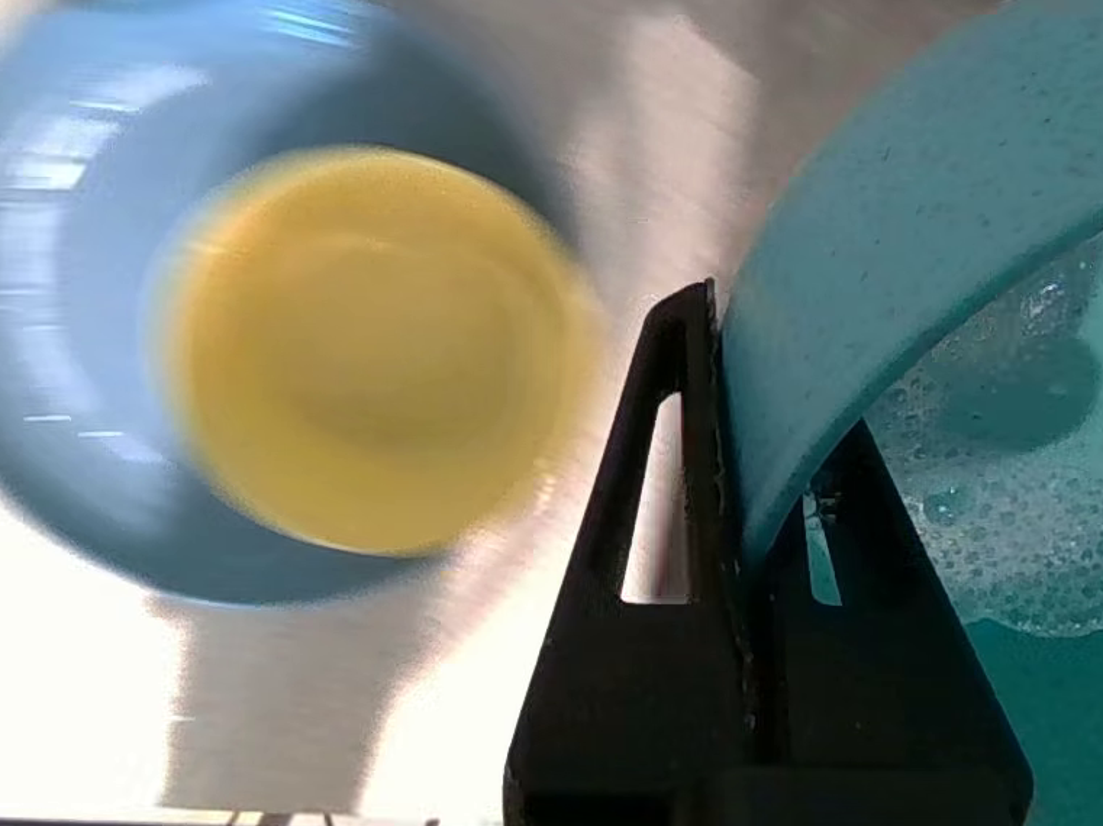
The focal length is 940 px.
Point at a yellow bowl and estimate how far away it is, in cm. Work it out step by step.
Location: (377, 312)
Edge pixels: (171, 284), (572, 417)
Span in the image = sqrt((572 - 171)^2 + (417 - 284)^2) = 422 px
True span: about 11.5 cm
Distance from the camera = focal length * true span / span in the image = 940 * 11.5 / 422 = 25.6 cm
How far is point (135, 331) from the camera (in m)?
0.285
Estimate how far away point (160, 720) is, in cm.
32.9
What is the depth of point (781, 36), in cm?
31.2
